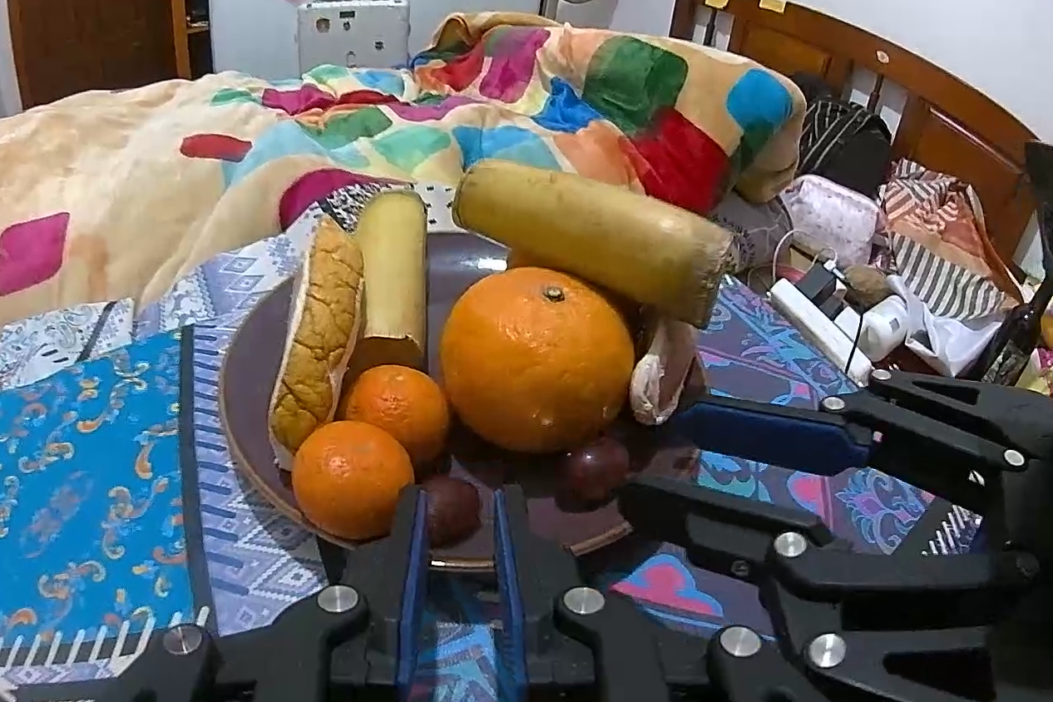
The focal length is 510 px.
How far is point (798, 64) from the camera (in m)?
0.956
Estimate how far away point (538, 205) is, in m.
0.170
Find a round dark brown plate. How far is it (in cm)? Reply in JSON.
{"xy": [455, 258], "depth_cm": 25.9}
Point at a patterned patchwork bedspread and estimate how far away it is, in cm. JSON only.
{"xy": [86, 198], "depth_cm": 37.7}
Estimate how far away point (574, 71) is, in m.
0.650
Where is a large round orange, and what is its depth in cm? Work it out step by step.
Location: (534, 348)
Edges: (440, 337), (628, 384)
Size in pixels = √((628 - 440)² + (384 - 337)²) = 194 px
Physical size ≈ 6.1 cm
Distance from the camera = focal length · physical size / size in pixels = 510 · 6.1 / 194 = 16.0 cm
